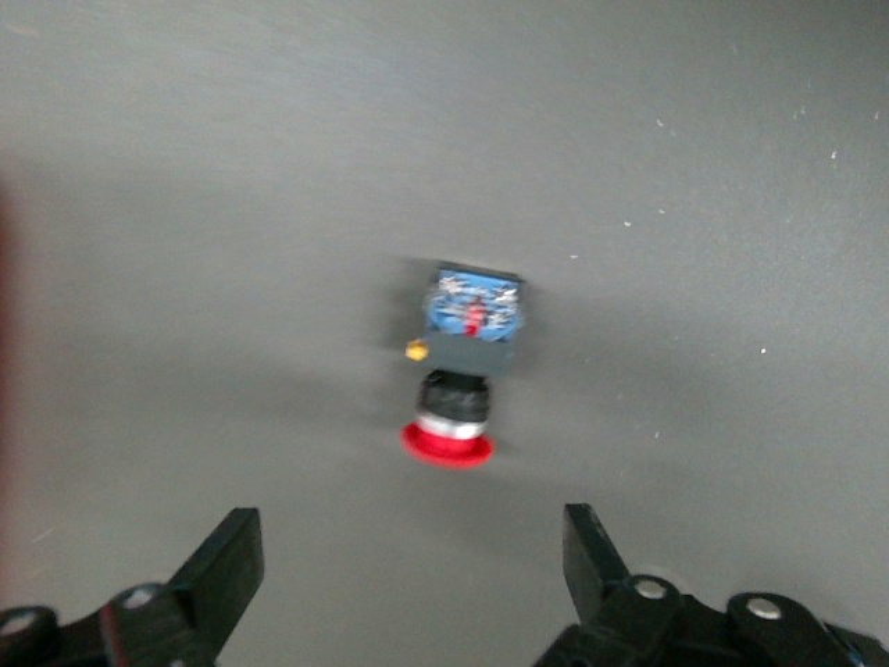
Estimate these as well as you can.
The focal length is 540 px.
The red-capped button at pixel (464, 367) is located 0.07 m from the end effector's fingertips.
